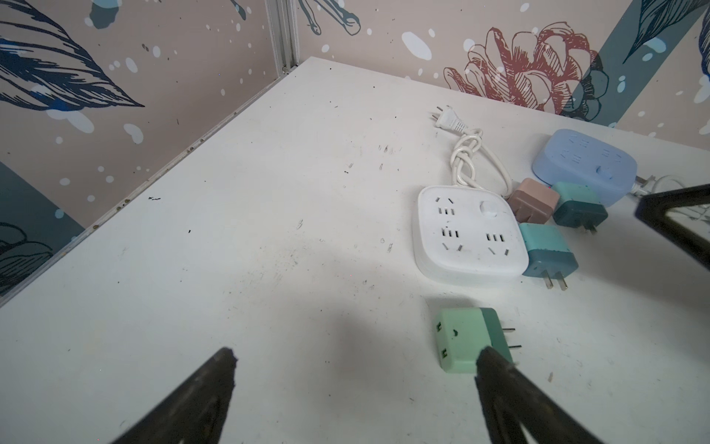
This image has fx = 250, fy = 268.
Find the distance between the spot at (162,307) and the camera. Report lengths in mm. Somewhere near 213 mm.
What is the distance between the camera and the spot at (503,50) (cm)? The spot at (503,50) sits about 42.7 cm away.
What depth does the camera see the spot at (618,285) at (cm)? Its depth is about 24.5 cm.
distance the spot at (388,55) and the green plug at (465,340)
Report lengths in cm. Roughly 49.3 cm.
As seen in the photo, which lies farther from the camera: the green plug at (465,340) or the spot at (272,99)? The spot at (272,99) is farther.
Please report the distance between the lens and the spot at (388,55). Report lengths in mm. It's roughly 494 mm from the lens.
